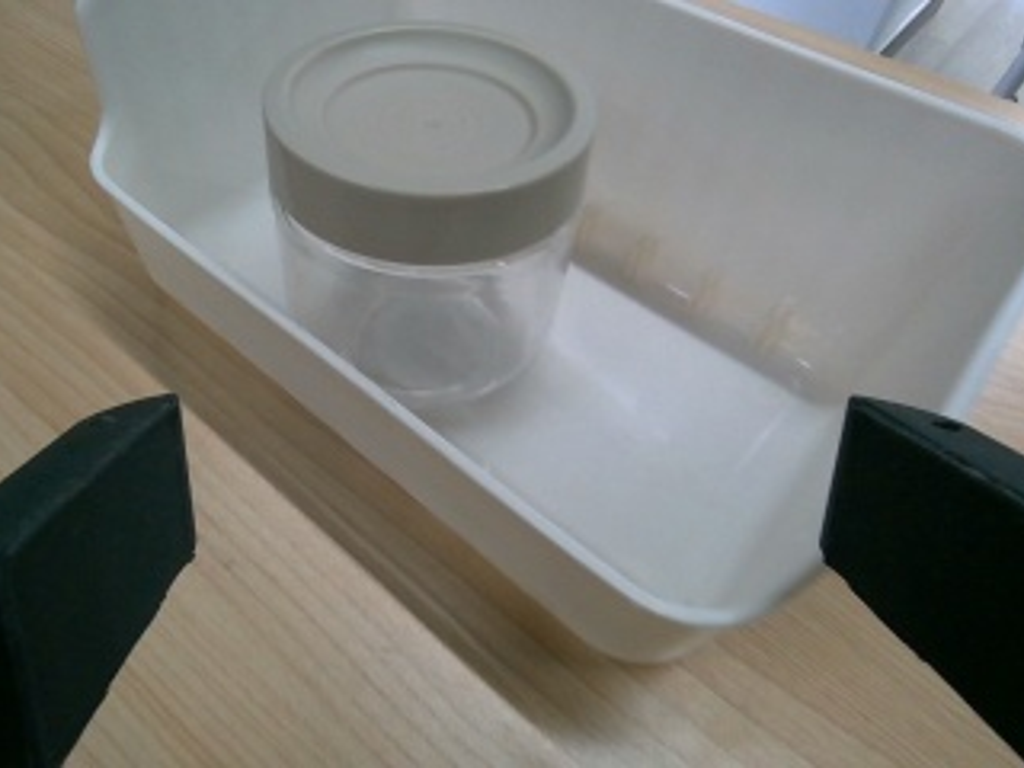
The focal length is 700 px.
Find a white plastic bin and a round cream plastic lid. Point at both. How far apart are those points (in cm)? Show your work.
White plastic bin: at (824, 219), depth ≈ 20.5 cm
Round cream plastic lid: at (433, 126), depth ≈ 16.8 cm
Gap across the image ≈ 11.6 cm
Depth gap = 20.5 − 16.8 = 3.7 cm
Straight-line distance = √(gap across the image² + depth gap²) = √(11.6² + 3.7²) = 12.2 cm
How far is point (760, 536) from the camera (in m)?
0.194
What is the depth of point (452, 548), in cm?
19.0
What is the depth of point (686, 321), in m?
0.243
